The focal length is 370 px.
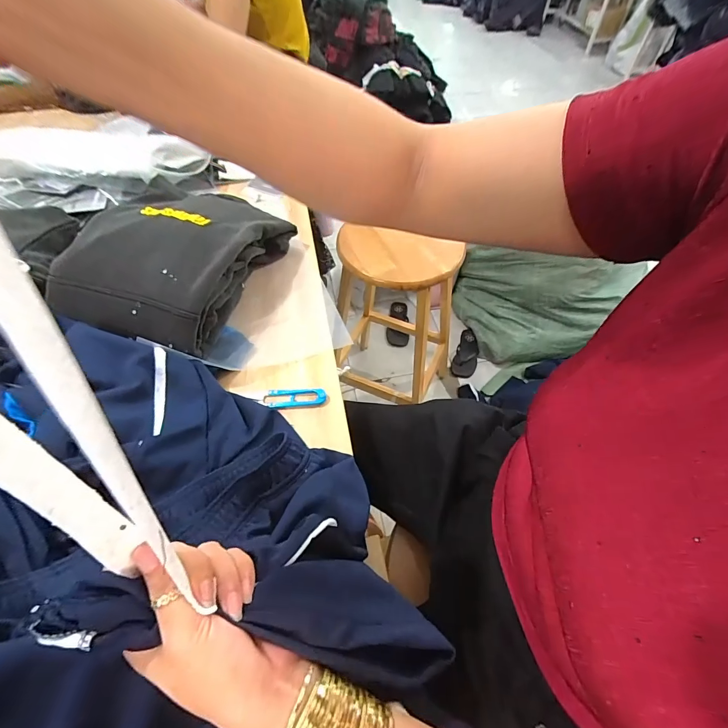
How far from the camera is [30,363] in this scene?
6.55 inches

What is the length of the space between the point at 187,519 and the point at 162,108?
1.076 ft

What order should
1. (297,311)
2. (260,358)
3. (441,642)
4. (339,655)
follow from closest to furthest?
(339,655) → (441,642) → (260,358) → (297,311)

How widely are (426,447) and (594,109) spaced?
0.415 meters

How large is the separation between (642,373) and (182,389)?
1.475 feet

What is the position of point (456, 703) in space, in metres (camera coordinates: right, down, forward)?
(0.078, 0.289, 0.319)

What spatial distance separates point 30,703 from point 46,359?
0.206 m

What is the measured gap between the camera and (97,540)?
0.188 m

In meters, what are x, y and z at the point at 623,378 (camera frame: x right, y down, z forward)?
(0.137, 0.008, 0.198)

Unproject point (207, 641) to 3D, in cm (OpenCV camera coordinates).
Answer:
(-8.4, 14.9, 20.1)

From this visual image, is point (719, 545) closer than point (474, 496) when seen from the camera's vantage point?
Yes

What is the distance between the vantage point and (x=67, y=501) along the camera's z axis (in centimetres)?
17.7

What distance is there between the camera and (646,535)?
16.9cm

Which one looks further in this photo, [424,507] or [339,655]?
[424,507]

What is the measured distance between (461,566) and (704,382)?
0.292 metres

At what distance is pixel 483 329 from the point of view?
1492 mm

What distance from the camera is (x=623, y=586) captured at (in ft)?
0.560

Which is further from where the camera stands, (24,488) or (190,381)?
(190,381)

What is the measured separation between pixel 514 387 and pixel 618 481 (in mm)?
1256

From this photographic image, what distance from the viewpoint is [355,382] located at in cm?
117.3

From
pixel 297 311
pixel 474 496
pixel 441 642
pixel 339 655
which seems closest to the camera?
pixel 339 655

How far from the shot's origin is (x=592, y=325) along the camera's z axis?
4.327ft

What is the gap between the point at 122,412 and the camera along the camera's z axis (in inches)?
15.91
